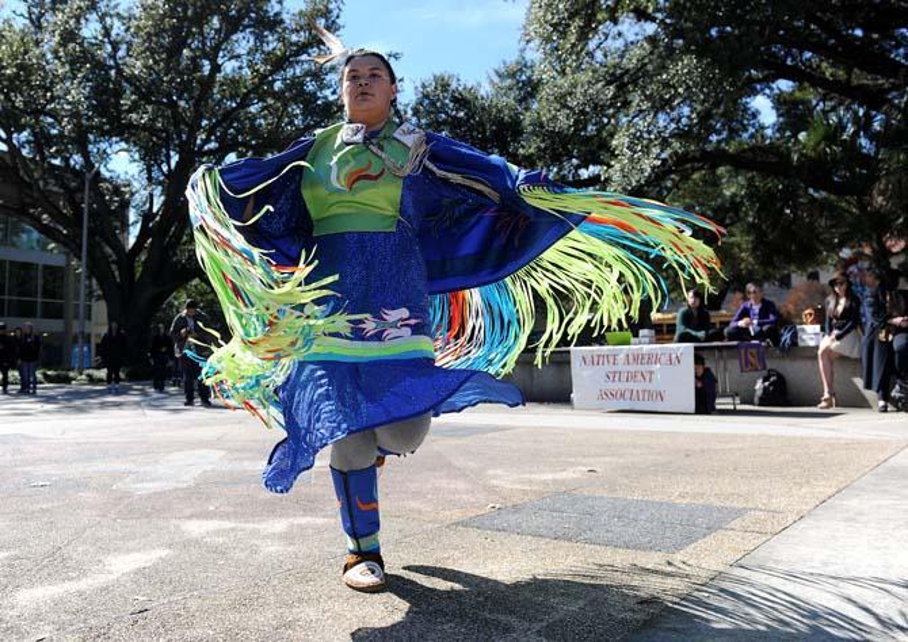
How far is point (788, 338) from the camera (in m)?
10.625
